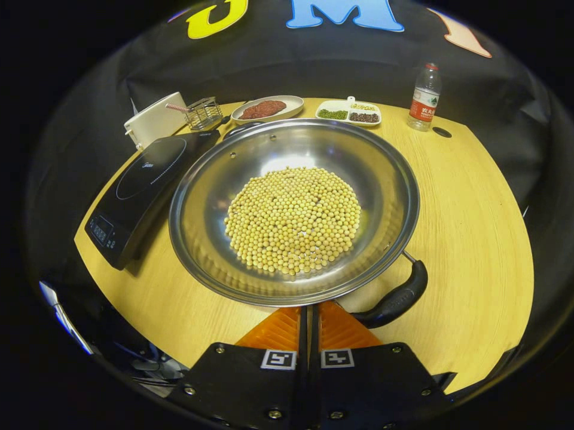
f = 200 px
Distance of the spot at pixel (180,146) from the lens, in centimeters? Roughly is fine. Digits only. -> 36
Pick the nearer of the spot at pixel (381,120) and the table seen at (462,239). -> table seen at (462,239)
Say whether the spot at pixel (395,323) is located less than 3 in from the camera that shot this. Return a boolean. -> False
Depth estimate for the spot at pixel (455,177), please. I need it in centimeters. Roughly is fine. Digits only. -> 25
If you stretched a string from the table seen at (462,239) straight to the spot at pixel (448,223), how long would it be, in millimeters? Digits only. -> 35
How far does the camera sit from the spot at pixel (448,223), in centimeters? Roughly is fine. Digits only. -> 20
